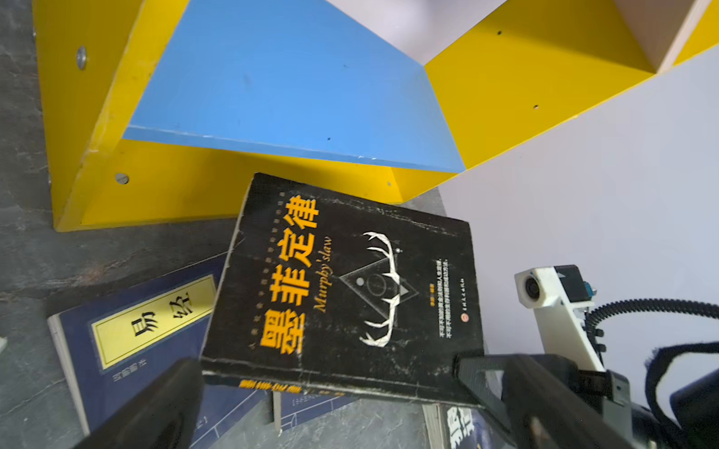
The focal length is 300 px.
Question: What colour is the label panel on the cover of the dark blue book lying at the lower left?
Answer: Yellow

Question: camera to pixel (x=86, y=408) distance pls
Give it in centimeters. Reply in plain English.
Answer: The camera is 19.6 cm from pixel (x=86, y=408).

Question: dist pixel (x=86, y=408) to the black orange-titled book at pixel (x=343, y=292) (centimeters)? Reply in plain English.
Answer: Just about 17.9 cm.

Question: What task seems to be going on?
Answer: Picking up or moving a book near a shelf

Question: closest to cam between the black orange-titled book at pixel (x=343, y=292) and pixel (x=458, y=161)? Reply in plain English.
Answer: The black orange-titled book at pixel (x=343, y=292) is nearer.

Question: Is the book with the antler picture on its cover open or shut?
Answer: The book with the antler picture is shut.

